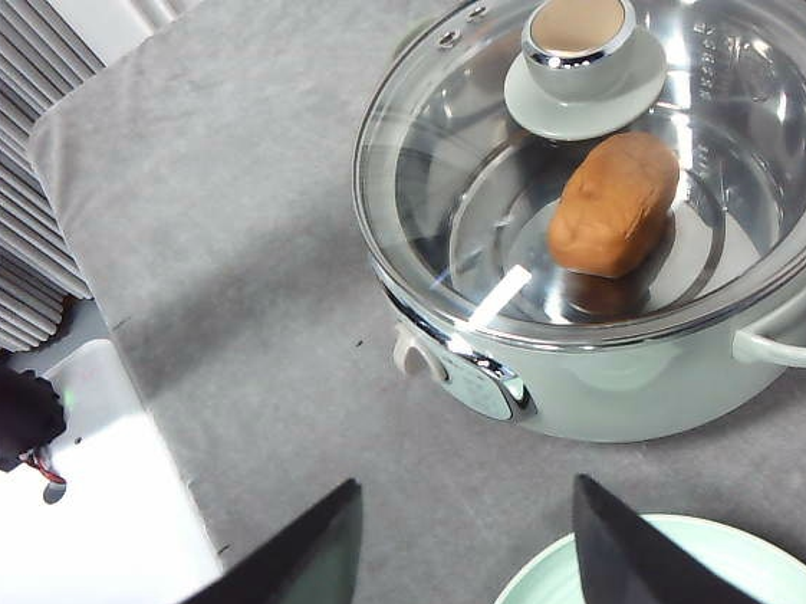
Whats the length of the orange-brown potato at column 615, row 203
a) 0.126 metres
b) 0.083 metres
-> b)
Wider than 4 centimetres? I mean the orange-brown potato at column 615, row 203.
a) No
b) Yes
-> b)
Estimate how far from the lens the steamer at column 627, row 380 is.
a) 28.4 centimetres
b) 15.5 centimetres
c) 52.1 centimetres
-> a)
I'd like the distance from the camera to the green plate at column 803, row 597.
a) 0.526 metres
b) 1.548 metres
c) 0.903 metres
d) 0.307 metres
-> d)
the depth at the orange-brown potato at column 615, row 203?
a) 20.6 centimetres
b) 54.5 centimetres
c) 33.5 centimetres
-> c)
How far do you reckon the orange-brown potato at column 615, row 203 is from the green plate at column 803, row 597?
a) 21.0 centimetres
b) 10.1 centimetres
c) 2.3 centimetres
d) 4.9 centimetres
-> a)
